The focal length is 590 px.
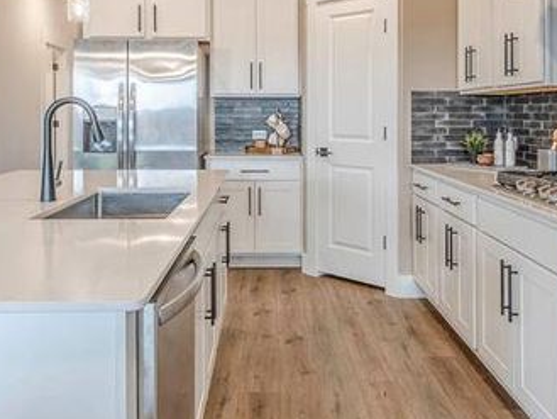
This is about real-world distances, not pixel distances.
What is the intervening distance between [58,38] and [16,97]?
1780mm

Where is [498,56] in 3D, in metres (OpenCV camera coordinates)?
(1.21, -0.85, 3.12)

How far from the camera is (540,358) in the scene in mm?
2202

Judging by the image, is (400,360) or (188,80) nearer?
(400,360)

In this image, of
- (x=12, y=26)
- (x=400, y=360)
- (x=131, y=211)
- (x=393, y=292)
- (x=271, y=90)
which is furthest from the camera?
(x=12, y=26)

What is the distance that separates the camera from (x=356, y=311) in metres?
3.79

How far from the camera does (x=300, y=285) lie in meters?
4.33

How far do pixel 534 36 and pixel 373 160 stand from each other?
5.05ft

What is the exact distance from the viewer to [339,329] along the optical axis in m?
3.48

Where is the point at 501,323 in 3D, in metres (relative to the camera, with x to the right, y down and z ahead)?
(0.93, 0.44, 2.54)

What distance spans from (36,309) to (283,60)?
3.97 metres

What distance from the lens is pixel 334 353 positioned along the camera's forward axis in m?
3.15

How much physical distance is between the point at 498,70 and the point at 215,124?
2.64m

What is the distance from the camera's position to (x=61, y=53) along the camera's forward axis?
8.15m

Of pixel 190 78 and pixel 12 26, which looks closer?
pixel 190 78

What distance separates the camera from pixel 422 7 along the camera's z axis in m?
3.80

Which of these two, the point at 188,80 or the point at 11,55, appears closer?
the point at 188,80

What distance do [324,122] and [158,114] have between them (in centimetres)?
137

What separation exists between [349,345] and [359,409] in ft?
2.20

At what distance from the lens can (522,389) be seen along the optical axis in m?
2.38

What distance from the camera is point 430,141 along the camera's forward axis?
3945 millimetres

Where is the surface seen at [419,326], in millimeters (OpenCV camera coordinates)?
(807, 629, 3531)

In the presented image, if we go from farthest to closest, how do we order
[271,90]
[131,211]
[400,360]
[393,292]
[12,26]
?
1. [12,26]
2. [271,90]
3. [393,292]
4. [400,360]
5. [131,211]
